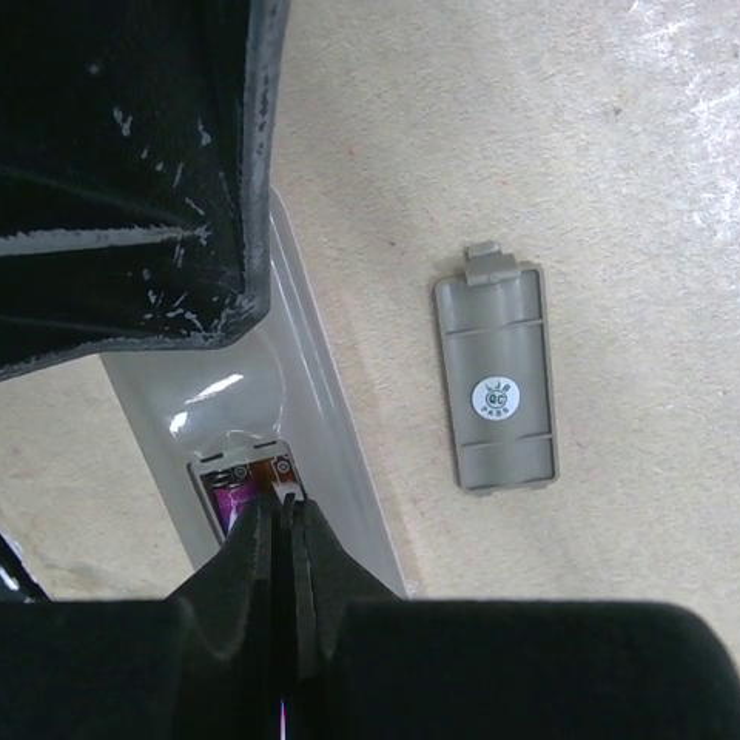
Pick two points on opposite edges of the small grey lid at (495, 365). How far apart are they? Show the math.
Actual span ≈ 2.4 cm
Edge pixels: (444, 371), (547, 361)
Span in pixels = sqrt((547 - 444)^2 + (371 - 361)^2) = 103 px
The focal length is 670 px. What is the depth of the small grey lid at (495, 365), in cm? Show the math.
Depth = focal length * actual span / span in pixels = 670 * 2.4 / 103 = 15.6 cm
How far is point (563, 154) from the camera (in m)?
0.141
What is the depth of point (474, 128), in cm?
14.1
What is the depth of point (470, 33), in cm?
13.5
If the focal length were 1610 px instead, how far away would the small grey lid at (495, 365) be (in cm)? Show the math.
Depth = focal length * actual span / span in pixels = 1610 * 2.4 / 103 = 37.5 cm
